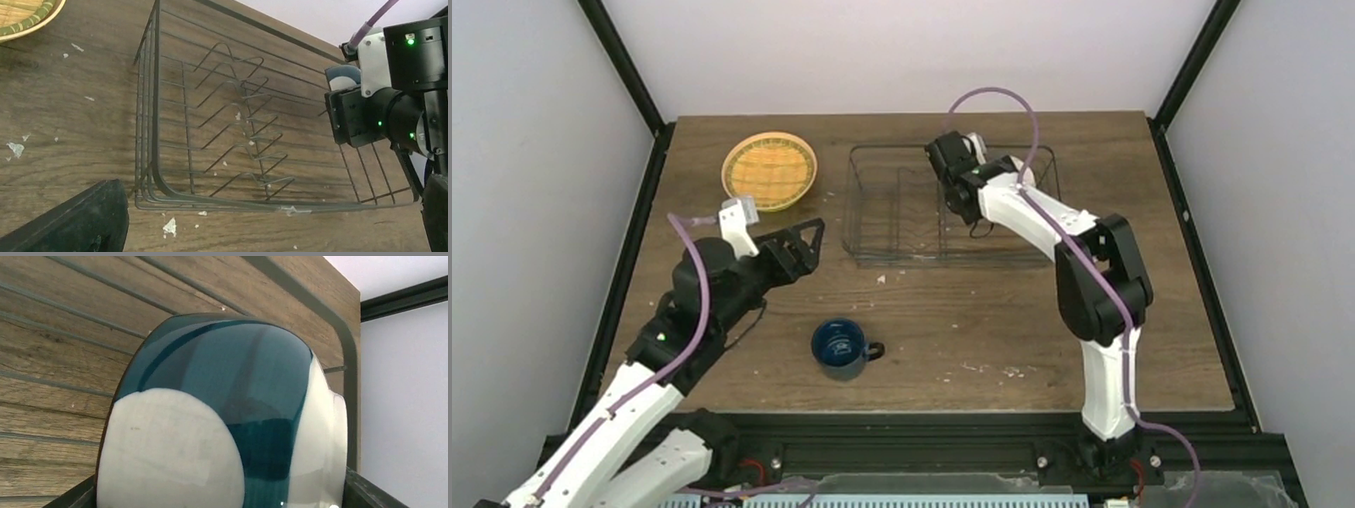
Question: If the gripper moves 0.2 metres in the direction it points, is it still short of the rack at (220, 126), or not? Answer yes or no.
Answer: Yes.

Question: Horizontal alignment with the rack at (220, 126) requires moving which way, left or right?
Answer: Left, judging by the image.

